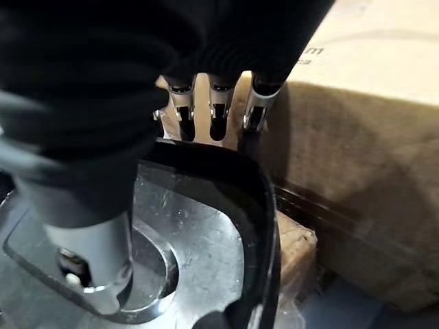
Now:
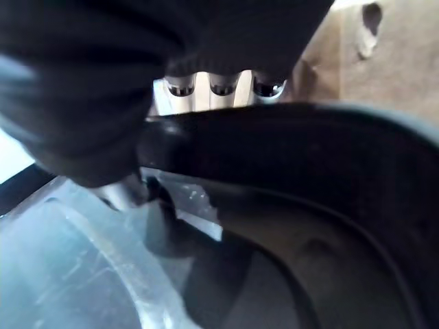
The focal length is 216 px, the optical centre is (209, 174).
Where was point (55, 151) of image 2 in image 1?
on the gripper
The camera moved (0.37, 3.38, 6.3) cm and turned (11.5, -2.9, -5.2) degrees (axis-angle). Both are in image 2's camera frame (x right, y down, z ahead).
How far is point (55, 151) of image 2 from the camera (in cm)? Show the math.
Same point in image 1: it moves with the camera, so can't triangulate
Depth ≈ 6.7 cm
